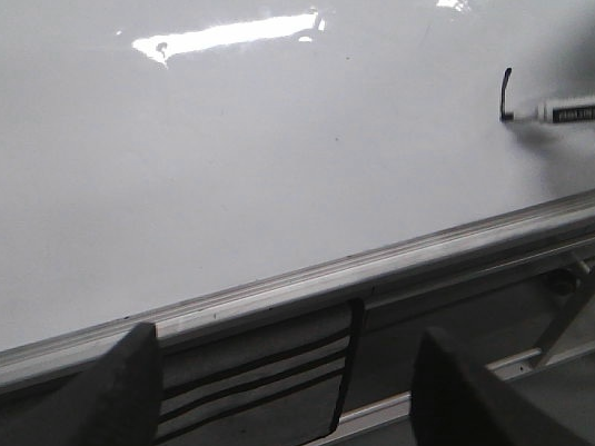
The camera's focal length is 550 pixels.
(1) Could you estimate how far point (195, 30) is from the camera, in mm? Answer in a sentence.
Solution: The range from the camera to point (195, 30) is 278 mm.
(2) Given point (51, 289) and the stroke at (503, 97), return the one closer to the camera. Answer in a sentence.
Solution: Of point (51, 289) and the stroke at (503, 97), the camera is closer to point (51, 289).
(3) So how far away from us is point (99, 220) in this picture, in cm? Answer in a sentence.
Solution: Point (99, 220) appears at a camera distance of 29.1 cm.
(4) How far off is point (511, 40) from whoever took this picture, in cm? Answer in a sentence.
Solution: Point (511, 40) appears at a camera distance of 33.5 cm.
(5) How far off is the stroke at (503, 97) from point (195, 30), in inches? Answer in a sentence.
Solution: The direct distance between point (195, 30) and the stroke at (503, 97) works out to 7.6 in.
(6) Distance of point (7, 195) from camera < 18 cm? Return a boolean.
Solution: false
